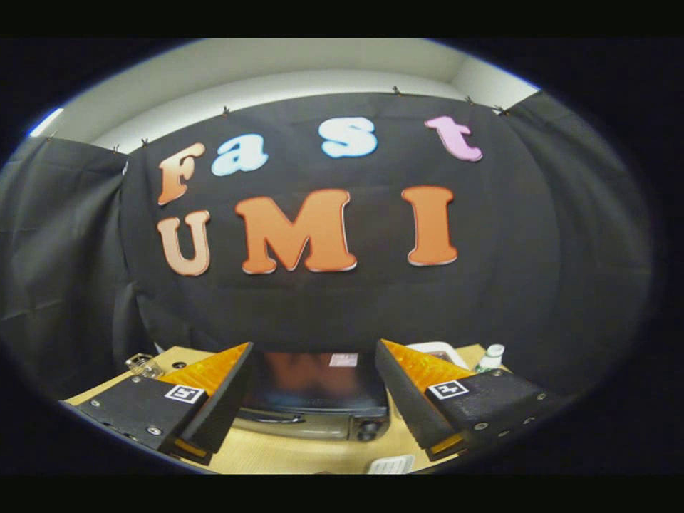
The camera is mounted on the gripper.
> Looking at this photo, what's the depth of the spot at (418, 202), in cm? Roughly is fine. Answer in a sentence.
From the viewpoint of this photo, the spot at (418, 202) is 67 cm away.
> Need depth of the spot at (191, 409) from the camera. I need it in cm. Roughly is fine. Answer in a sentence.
Along the camera's viewing axis, the spot at (191, 409) is 5 cm out.
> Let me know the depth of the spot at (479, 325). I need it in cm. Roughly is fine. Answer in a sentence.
Relative to the camera, the spot at (479, 325) sits at a depth of 69 cm.
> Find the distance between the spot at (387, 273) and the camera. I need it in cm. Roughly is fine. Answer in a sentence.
The distance between the lens and the spot at (387, 273) is 69 cm.
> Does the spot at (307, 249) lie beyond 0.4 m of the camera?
yes
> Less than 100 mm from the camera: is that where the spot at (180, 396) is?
yes
